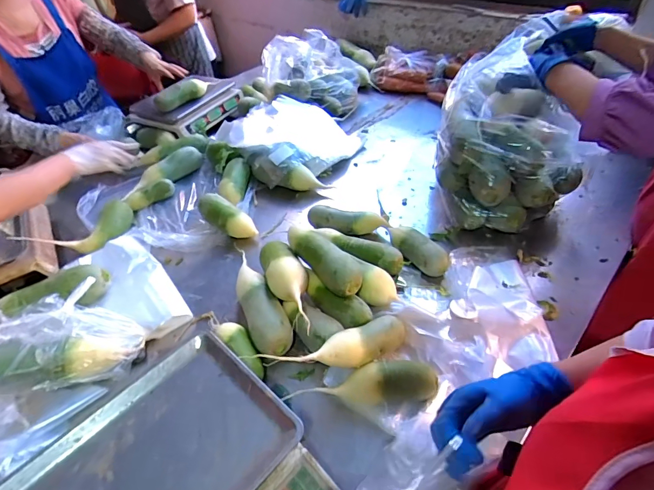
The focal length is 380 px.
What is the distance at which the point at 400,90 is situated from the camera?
59.24 inches

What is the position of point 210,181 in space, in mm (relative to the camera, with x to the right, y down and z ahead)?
(-346, -190, 1127)

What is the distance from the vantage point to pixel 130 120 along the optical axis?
140.6 centimetres

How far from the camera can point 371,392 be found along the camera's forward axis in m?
0.573

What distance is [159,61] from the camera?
4.289 feet

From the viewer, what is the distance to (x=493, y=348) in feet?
2.042

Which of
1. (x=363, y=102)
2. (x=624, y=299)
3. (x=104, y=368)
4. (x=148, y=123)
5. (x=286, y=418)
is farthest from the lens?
(x=363, y=102)

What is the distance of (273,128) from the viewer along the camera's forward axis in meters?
1.130

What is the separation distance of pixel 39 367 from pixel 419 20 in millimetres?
1655

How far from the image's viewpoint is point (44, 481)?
0.475 metres

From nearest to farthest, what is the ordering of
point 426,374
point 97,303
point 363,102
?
point 426,374 < point 97,303 < point 363,102

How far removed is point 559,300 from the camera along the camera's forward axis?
2.321ft

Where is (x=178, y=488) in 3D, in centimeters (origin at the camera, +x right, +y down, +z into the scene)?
(-17.8, 29.2, 45.5)

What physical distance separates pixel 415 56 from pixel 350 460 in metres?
1.423

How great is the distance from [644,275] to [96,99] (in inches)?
66.76

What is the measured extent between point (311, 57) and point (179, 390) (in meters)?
1.333

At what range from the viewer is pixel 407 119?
1.327 m

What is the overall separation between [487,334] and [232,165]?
74.2cm

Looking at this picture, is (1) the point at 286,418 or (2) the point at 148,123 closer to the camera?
(1) the point at 286,418

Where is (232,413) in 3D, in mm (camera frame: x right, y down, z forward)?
(-128, 228, 514)

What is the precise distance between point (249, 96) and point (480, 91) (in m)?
0.921

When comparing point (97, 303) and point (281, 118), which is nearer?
point (97, 303)

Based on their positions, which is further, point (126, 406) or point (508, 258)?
point (508, 258)
